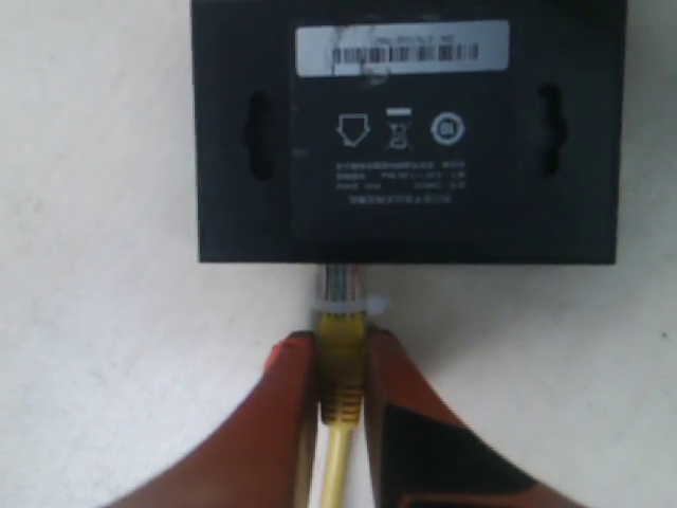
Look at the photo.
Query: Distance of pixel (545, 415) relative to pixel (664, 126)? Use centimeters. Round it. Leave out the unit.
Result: 7
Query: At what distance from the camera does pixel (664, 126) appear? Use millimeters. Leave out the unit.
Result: 120
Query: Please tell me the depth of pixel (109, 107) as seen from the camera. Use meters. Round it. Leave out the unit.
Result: 0.13
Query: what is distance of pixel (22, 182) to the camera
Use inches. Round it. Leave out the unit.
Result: 5
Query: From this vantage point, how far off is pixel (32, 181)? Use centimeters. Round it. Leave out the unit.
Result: 13
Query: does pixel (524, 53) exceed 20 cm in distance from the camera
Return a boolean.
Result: False
